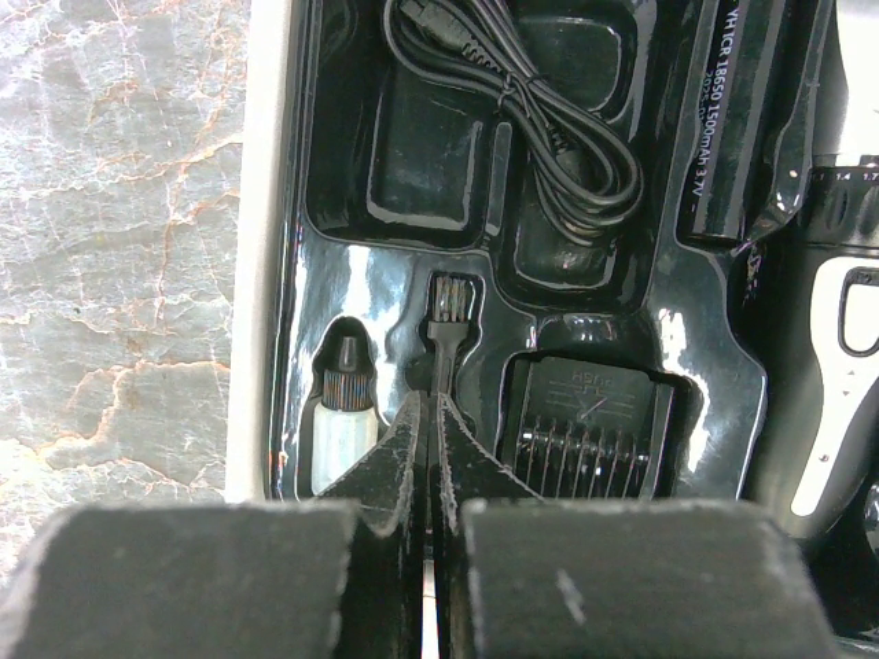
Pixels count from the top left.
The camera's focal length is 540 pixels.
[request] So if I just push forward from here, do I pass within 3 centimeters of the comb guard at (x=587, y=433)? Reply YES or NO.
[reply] NO
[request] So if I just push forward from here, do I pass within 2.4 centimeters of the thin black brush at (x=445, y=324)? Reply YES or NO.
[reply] YES
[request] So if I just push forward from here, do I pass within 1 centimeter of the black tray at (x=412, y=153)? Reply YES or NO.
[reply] NO
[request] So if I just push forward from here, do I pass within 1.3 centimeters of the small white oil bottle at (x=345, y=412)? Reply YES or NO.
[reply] NO
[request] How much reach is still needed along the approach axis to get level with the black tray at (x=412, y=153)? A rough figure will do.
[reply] 9 centimeters
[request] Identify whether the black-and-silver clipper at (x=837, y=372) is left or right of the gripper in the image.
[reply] right
